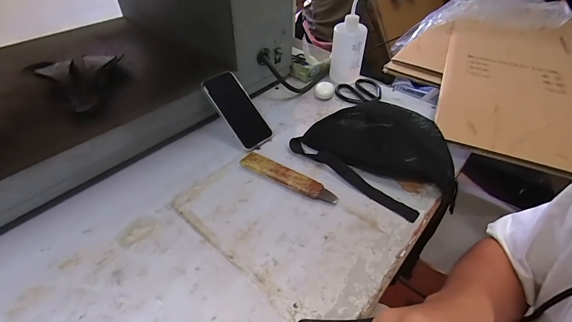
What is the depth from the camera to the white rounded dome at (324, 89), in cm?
73.4
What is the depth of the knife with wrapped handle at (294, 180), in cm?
52.8
